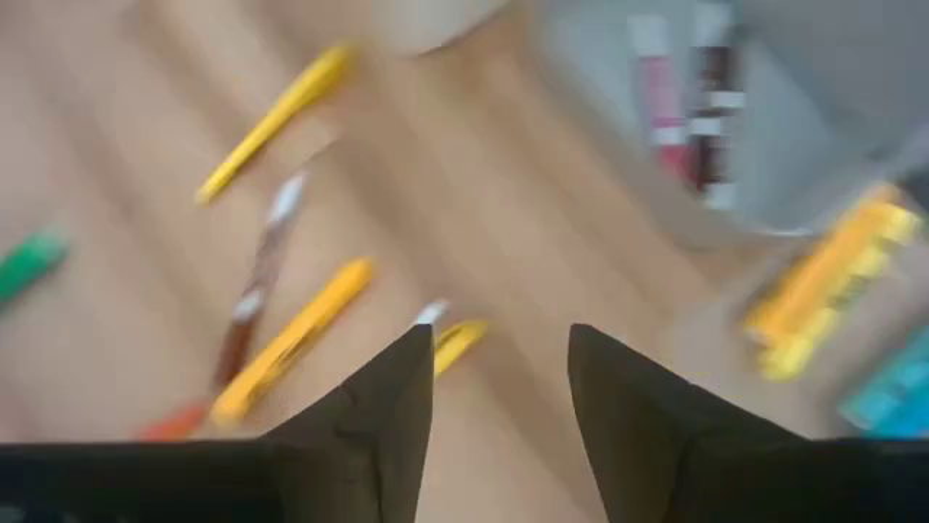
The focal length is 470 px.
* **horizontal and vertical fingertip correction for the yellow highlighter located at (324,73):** 10.0 cm left, then 6.5 cm up
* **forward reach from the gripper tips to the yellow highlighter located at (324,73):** 23.3 cm
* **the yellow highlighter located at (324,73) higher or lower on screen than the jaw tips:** higher
